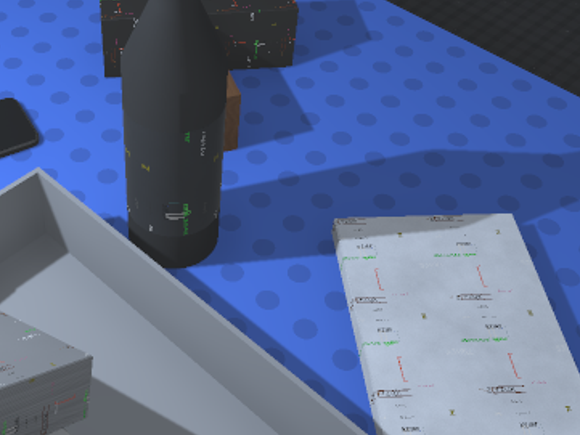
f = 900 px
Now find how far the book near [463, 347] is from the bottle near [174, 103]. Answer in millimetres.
280 mm
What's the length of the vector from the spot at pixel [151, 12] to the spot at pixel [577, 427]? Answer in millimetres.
404 mm
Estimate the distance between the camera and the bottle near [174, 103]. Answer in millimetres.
603 mm
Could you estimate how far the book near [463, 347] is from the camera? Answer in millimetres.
691 mm
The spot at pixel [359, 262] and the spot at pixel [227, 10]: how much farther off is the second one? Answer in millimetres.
127 mm
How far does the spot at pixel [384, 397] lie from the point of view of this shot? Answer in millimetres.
655 mm
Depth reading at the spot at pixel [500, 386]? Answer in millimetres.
672 mm
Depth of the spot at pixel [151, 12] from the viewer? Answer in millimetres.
580 mm
